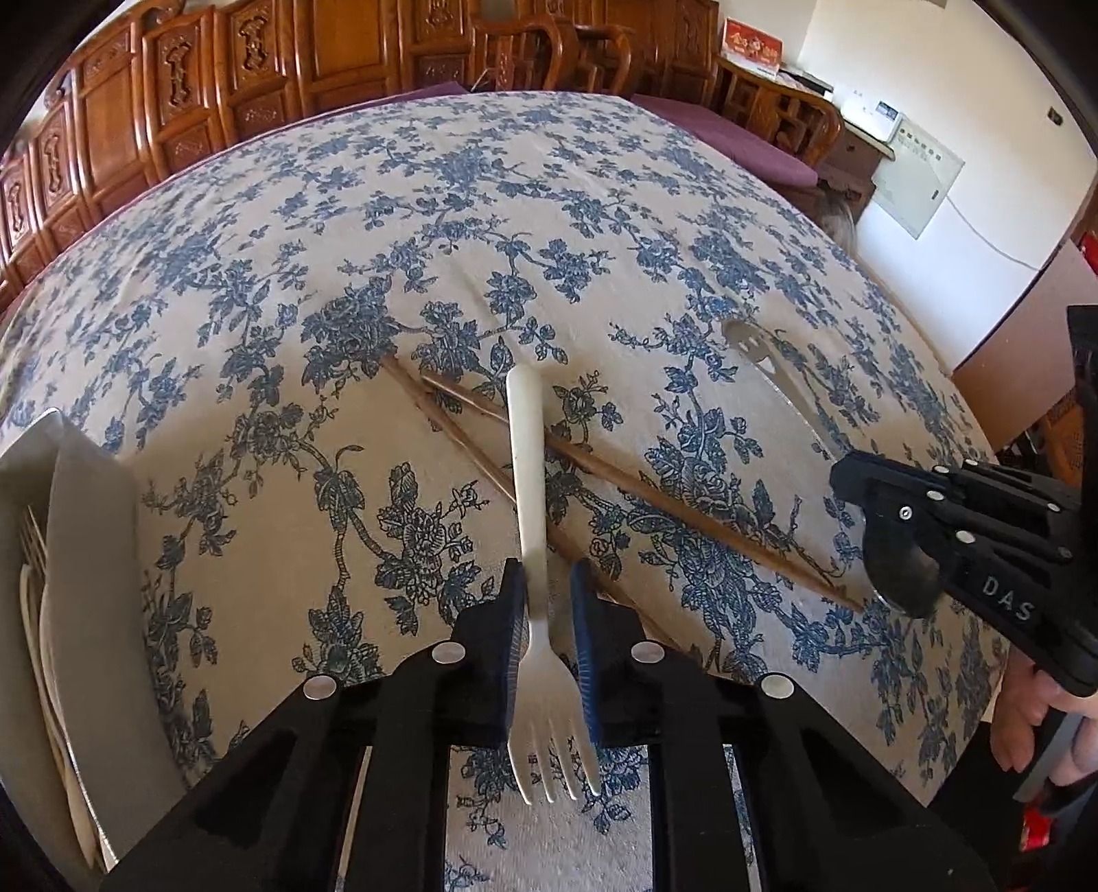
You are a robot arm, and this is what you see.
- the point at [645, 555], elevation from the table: 0.0 centimeters
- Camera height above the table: 13.6 centimeters
